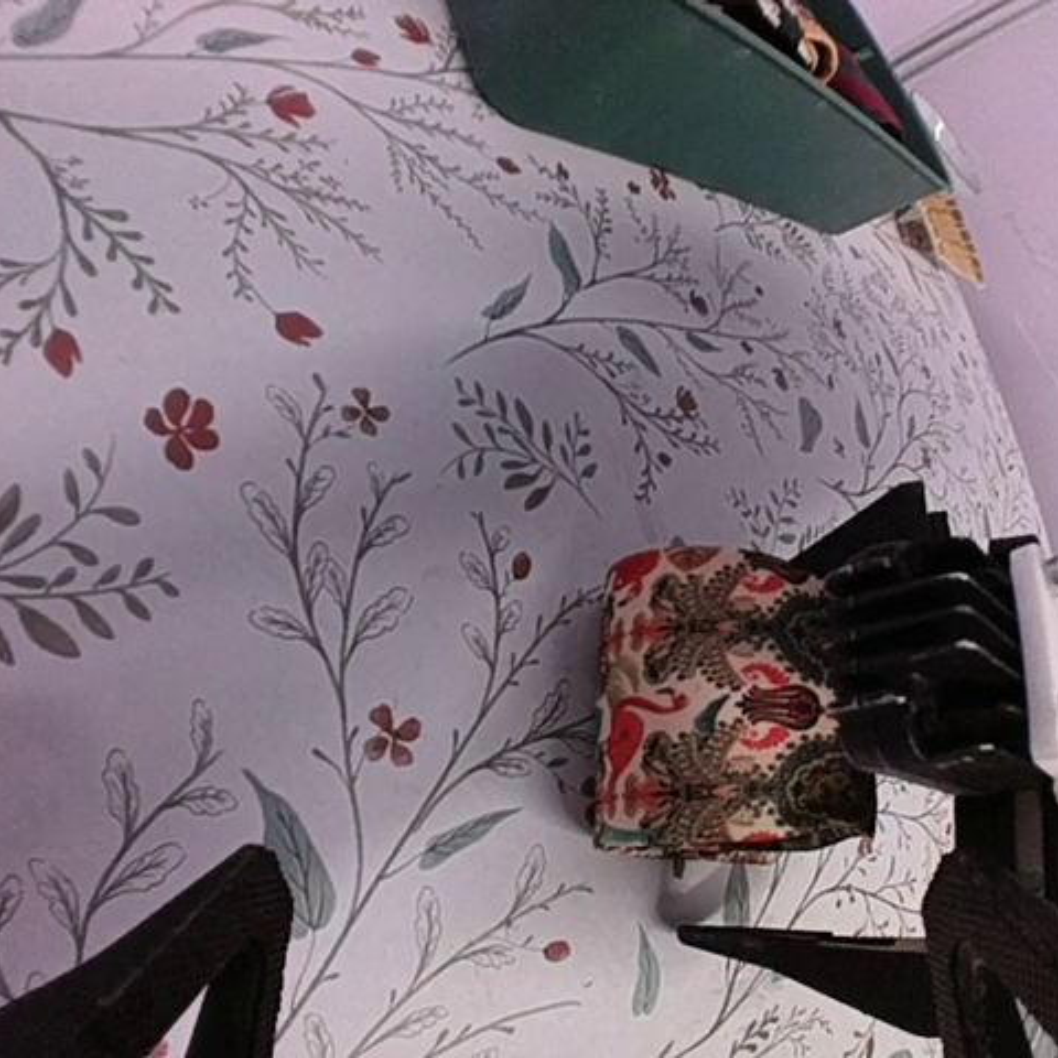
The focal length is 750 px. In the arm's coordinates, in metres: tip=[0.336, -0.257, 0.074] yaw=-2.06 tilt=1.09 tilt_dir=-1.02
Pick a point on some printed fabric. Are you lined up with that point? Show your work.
Printed fabric: at (724, 765)
Where the gripper would land if lowered straight down: (373, 867)
Offset right in the picture ≈ 0.055 m
Offset up in the picture ≈ 0.024 m
Picture right, in the arm's axes = (cos(yaw), sin(yaw)) = (cos(-2.06), sin(-2.06)) = (-0.470, -0.883)
Picture up, in the arm's axes = (-sin(yaw), cos(yaw)) = (0.883, -0.470)
Move = offset right × picture right + offset up × picture up = 0.055 × (-0.470, -0.883) + 0.024 × (0.883, -0.470) = (-0.005, -0.060) m
Goal = tip + move = (0.336, -0.257) + (-0.005, -0.060) = (0.331, -0.317) m
Length of the move = √((-0.005)² + (-0.060)²) = 0.060 m
Lined up (within 0.02 m)? 0.060 ≥ 0.02, so no
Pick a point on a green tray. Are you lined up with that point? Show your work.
Green tray: at (653, 82)
Where the gripper would land if lowered straight down: (373, 867)
Offset right in the picture ≈ 0.040 m
Offset up in the picture ≈ 0.241 m
Picture right, in the arm's axes = (cos(yaw), sin(yaw)) = (cos(-2.06), sin(-2.06)) = (-0.470, -0.883)
Picture up, in the arm's axes = (-sin(yaw), cos(yaw)) = (0.883, -0.470)
Move = offset right × picture right + offset up × picture up = 0.040 × (-0.470, -0.883) + 0.241 × (0.883, -0.470) = (0.194, -0.149) m
Goal = tip + move = (0.336, -0.257) + (0.194, -0.149) = (0.530, -0.406) m
Length of the move = √(0.194² + (-0.149)²) = 0.245 m
Lined up (within 0.02 m)? 0.245 ≥ 0.02, so no
